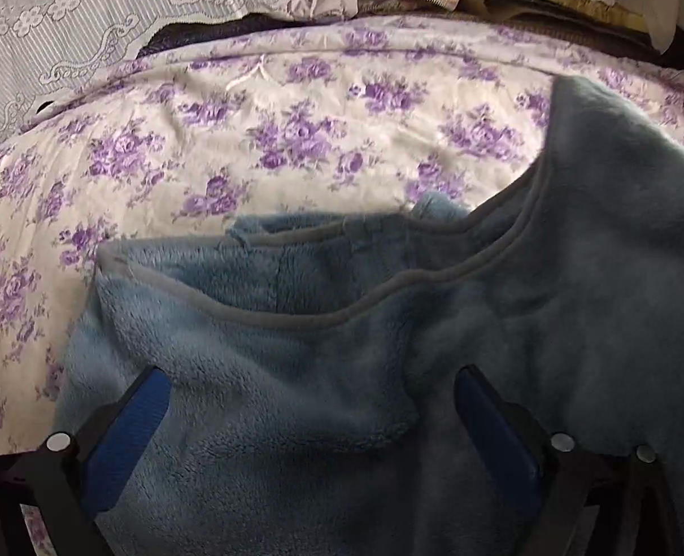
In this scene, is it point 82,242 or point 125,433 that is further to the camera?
point 82,242

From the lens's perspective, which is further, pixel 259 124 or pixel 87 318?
pixel 259 124

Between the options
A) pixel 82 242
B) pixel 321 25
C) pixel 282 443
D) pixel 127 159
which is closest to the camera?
pixel 282 443

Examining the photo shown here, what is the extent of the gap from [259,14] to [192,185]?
0.297 m

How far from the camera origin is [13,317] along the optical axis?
174mm

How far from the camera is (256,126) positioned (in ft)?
0.867

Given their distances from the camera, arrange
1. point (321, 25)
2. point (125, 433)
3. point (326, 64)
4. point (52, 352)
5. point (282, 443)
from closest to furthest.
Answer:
point (125, 433) < point (282, 443) < point (52, 352) < point (326, 64) < point (321, 25)

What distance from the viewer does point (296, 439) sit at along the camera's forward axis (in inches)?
4.79

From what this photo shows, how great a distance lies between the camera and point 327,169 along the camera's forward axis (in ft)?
0.820

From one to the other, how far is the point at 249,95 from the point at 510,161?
0.749 ft

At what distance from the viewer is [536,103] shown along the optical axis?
0.266 meters

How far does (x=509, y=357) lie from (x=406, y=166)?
6.76 inches

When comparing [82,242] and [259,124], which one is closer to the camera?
[82,242]

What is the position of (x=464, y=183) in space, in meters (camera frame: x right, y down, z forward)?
(0.092, -0.069, 0.240)

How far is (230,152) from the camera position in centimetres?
25.8

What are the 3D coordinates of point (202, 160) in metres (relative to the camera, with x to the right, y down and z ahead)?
(-0.113, -0.097, 0.256)

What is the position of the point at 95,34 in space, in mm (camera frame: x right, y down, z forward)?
(-319, -329, 288)

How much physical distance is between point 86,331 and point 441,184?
0.795 feet

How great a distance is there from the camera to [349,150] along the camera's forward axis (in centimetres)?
25.8

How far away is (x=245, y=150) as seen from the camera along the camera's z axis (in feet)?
0.845

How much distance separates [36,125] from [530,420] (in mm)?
597

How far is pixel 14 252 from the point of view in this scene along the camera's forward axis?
0.202m

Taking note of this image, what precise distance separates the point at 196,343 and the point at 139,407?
50 mm
